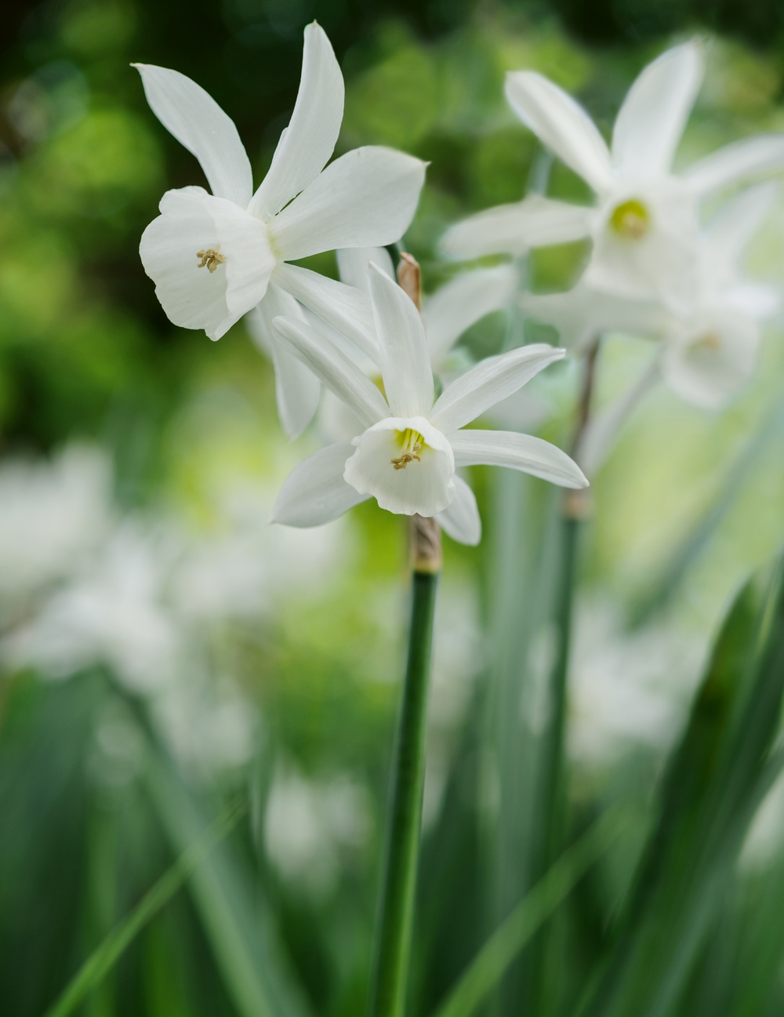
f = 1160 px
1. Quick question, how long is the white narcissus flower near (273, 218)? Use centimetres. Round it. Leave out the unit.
8
